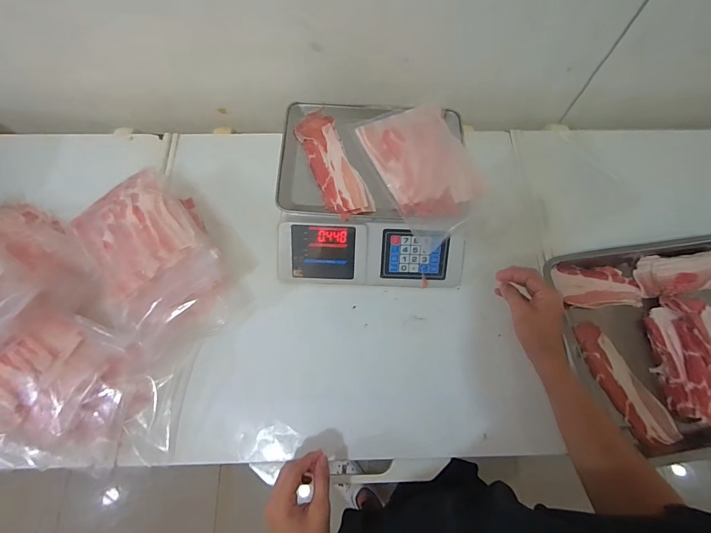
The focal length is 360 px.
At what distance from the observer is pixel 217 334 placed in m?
0.622

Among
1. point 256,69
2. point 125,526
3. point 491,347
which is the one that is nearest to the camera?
point 491,347

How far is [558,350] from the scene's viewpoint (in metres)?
0.499

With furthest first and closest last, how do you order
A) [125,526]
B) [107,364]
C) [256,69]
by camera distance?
[125,526] > [256,69] > [107,364]

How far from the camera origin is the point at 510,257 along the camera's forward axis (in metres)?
0.683

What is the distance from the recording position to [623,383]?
0.602 meters

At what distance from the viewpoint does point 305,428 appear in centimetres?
59.3

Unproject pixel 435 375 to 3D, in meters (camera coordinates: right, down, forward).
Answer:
(0.138, 0.188, 0.626)

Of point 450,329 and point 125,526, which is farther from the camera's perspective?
point 125,526

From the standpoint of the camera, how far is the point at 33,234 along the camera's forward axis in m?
0.616

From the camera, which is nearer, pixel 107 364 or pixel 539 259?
pixel 107 364

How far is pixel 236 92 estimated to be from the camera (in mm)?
793

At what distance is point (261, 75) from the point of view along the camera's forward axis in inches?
30.03

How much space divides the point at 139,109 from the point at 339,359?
2.347 feet

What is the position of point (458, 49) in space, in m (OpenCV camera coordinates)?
(0.208, -0.436, 0.729)

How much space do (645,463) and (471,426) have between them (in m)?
0.232

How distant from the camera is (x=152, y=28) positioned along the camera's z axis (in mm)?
691

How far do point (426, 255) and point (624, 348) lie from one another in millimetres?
374

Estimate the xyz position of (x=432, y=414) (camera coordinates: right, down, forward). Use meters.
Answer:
(0.128, 0.247, 0.605)

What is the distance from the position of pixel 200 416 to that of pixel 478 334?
49.2cm

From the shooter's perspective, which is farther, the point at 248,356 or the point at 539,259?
the point at 539,259

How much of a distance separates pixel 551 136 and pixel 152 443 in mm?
945

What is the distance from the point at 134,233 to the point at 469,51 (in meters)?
0.713
